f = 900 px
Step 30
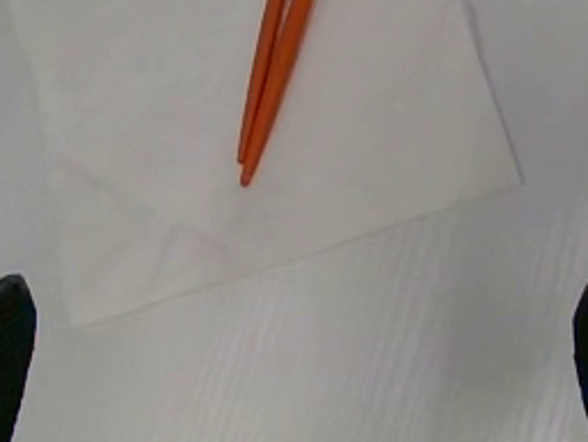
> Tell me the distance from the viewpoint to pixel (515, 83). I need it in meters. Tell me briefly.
Maybe 0.325 meters.
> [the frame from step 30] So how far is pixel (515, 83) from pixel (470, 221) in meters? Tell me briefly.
Roughly 0.053 meters in a straight line.
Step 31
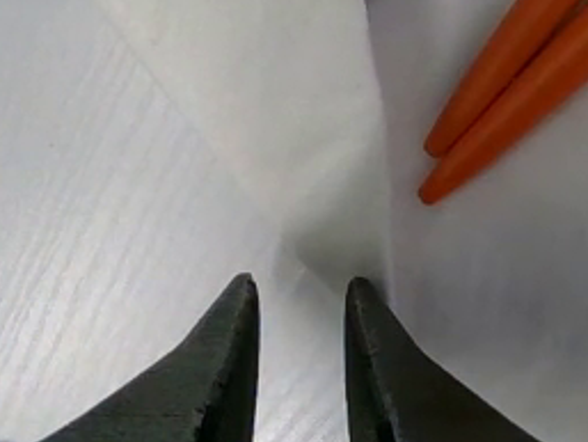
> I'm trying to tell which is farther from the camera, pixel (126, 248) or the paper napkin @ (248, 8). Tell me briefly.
Pixel (126, 248), I'd say.
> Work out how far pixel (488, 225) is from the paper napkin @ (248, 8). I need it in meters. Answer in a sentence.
I get 0.051 meters.
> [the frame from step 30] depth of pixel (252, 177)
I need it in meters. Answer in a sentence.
I'd say 0.366 meters.
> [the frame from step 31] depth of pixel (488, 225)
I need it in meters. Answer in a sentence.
I'd estimate 0.137 meters.
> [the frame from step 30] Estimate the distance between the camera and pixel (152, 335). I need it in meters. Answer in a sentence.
The depth is 0.380 meters.
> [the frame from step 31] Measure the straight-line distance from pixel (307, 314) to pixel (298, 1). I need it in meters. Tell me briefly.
About 0.054 meters, straight-line.
